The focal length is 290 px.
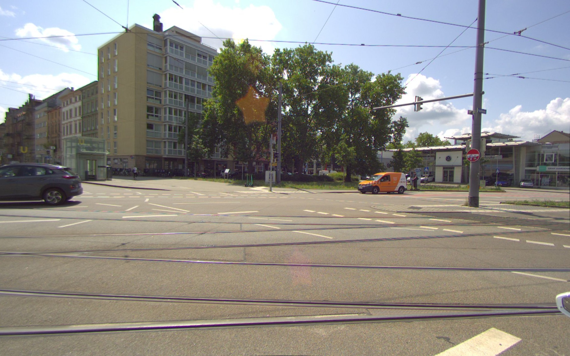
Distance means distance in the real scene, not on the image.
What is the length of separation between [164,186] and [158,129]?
2790 centimetres

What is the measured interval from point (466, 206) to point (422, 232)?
24.2ft

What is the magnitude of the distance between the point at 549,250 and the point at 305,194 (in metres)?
14.7

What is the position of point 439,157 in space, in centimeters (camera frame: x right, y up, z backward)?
(3218, 448, -6182)

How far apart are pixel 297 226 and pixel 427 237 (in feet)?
10.8

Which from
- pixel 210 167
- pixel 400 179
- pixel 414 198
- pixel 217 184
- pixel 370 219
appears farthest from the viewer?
pixel 210 167

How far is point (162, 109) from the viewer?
162 feet

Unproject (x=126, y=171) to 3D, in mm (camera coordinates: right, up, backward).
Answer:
(-24960, 1228, -45320)

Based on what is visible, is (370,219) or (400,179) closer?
(370,219)

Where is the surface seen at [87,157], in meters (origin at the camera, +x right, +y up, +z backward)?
(-20.60, 2.22, -30.14)

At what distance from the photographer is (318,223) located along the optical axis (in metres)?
8.45

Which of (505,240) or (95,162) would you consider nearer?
(505,240)

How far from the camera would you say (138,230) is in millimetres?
7206

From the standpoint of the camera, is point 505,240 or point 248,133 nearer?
point 505,240

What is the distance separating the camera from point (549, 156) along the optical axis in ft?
161

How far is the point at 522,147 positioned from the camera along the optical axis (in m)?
52.4

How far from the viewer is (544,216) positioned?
10.8 m

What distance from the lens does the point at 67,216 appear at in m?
9.08

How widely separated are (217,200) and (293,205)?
4.17m

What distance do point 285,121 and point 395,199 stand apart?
2767 cm

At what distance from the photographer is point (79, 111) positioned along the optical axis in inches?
2425

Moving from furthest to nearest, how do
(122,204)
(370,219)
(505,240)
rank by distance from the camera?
(122,204), (370,219), (505,240)

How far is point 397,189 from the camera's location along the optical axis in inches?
985
